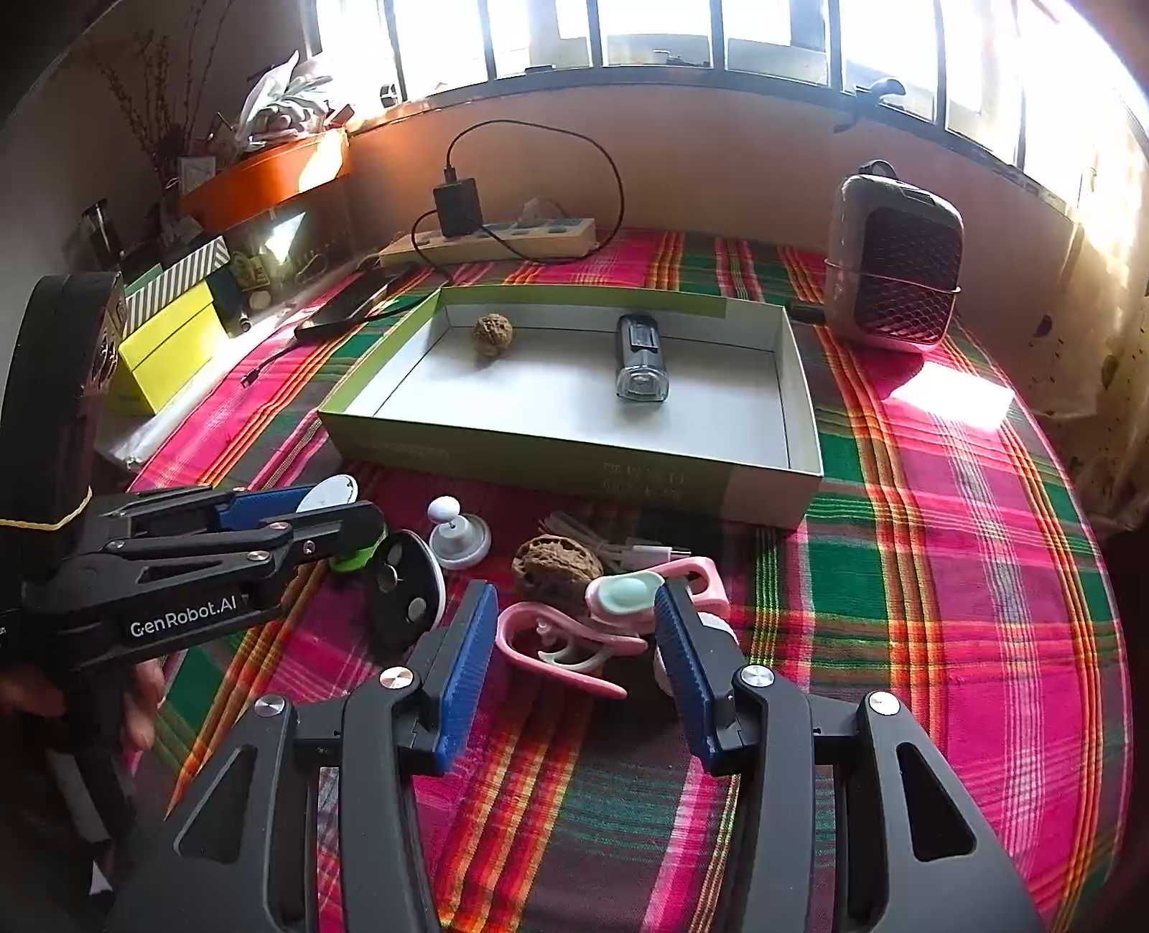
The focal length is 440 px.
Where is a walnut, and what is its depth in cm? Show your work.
Pixel: (492, 335)
Edge pixels: (476, 350), (507, 319)
Size in the image = √((507 − 476)² + (350 − 319)²) = 44 px
Physical size ≈ 2.8 cm
Distance from the camera = focal length × physical size / size in the image = 440 × 2.8 / 44 = 28.0 cm
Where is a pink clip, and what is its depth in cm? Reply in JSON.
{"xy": [544, 620], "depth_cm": 14.2}
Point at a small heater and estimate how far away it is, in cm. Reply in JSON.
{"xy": [895, 237], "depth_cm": 20.2}
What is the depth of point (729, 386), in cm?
24.1
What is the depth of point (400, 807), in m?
0.047
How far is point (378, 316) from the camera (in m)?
0.357
